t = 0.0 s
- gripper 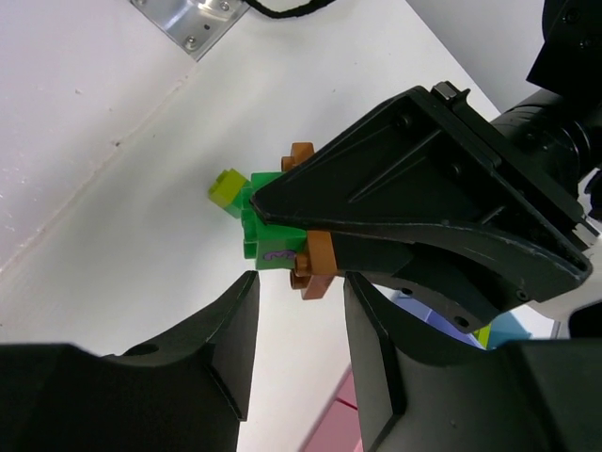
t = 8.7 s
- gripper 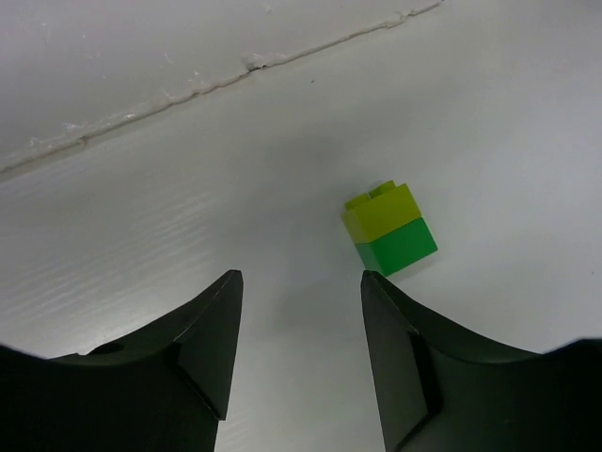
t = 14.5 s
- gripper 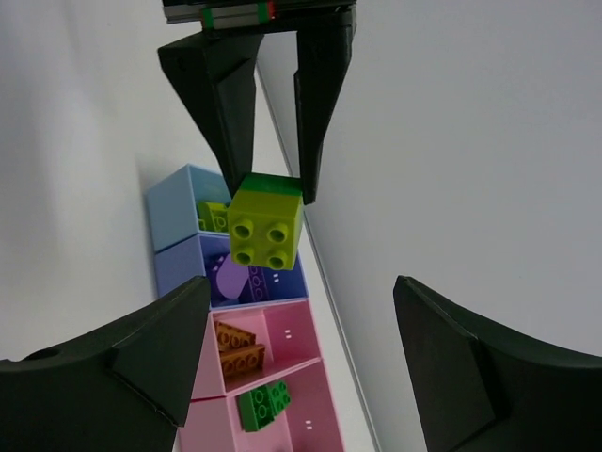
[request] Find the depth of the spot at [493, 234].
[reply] I'd estimate 59.5 cm.
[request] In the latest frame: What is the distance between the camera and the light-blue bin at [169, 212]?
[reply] Estimated at 37.9 cm.
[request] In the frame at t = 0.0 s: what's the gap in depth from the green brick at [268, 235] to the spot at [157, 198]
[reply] That's about 22.1 cm.
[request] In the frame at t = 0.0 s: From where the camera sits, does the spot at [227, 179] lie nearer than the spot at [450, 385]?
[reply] no
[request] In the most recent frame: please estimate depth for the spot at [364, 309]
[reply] It's 70.4 cm away.
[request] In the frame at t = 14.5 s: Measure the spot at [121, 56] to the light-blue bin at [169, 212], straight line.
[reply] 21.7 cm
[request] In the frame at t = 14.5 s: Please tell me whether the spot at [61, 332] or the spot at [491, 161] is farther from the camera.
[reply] That would be the spot at [491, 161].
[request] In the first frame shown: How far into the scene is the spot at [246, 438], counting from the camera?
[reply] 37.2 cm or so.
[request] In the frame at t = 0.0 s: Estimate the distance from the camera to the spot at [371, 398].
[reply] Depth: 9.4 cm.
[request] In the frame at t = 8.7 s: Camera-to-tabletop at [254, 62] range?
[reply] I'd say 21.0 cm.
